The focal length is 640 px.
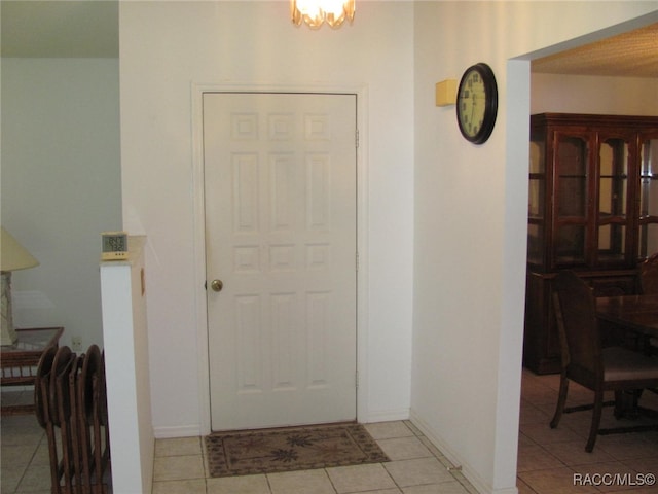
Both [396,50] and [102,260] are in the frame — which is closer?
[102,260]

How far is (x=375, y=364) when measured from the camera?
3982 mm

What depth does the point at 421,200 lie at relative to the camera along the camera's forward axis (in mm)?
3832

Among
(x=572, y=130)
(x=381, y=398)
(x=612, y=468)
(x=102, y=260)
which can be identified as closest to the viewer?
(x=102, y=260)

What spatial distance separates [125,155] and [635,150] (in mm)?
3799

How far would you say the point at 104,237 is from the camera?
2.69 m

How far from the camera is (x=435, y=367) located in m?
3.68

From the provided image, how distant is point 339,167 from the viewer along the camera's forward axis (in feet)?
12.5

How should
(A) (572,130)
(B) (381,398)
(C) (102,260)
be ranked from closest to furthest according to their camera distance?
(C) (102,260) < (B) (381,398) < (A) (572,130)

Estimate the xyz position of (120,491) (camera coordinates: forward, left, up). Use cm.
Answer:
(276, 90, -105)

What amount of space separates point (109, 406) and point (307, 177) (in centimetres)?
173

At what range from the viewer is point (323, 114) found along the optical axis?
378cm

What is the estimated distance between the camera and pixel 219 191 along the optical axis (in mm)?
3693

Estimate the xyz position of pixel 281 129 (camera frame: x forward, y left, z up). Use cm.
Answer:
(374, 28, 69)

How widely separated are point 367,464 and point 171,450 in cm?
111

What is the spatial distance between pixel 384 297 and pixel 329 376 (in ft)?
1.92

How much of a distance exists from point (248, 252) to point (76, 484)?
1.51 m

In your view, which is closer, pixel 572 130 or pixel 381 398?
pixel 381 398

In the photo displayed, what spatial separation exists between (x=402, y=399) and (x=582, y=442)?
1073mm

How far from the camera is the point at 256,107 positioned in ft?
12.1

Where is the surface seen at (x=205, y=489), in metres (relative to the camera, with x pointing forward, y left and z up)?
(3.17, 0.61, -1.20)

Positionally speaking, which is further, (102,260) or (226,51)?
(226,51)

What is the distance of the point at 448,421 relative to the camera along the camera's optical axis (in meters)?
3.50
